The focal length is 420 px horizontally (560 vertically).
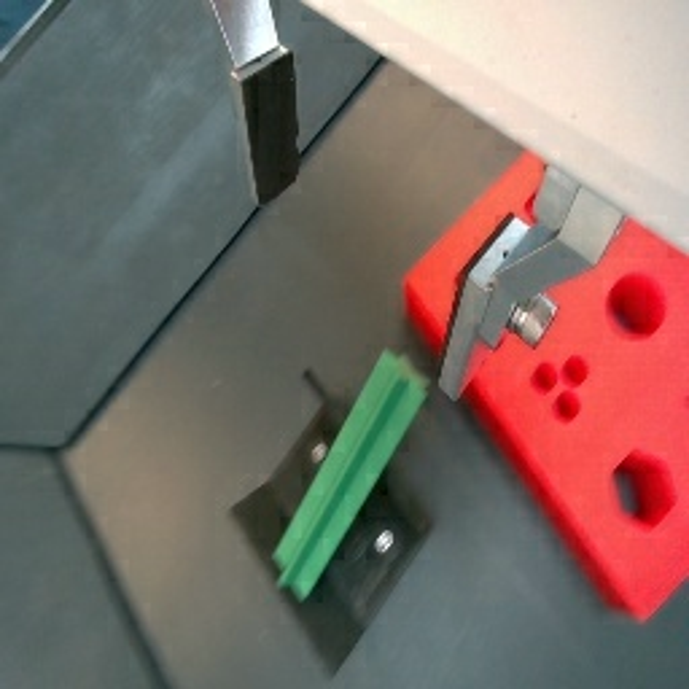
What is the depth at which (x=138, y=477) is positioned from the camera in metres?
0.397

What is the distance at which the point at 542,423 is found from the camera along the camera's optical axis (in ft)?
0.947

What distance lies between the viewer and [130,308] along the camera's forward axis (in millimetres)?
414

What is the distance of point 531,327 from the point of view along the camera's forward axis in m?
0.101

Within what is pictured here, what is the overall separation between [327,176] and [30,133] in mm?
268

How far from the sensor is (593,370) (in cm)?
29.0

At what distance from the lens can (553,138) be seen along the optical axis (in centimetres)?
6.9

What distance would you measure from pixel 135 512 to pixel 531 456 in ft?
1.122

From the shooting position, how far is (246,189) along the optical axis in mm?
430

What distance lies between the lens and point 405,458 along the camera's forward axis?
0.351 m

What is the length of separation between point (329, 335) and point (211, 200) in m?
0.160

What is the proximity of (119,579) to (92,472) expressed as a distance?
0.279 feet

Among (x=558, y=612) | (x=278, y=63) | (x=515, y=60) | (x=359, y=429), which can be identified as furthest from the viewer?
(x=558, y=612)

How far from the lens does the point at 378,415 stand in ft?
0.870

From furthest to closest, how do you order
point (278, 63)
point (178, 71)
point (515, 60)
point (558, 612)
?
point (178, 71) → point (558, 612) → point (278, 63) → point (515, 60)

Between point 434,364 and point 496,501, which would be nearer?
point 496,501

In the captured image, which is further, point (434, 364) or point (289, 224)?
point (289, 224)

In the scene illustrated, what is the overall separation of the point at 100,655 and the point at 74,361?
0.200m

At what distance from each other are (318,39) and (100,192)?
0.797ft

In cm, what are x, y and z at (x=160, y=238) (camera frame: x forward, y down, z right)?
(41.1, -7.8, -17.3)

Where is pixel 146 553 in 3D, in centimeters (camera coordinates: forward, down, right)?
(37.7, 14.2, -17.2)

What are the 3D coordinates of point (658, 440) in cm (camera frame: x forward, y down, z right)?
(27.2, 4.7, 21.0)
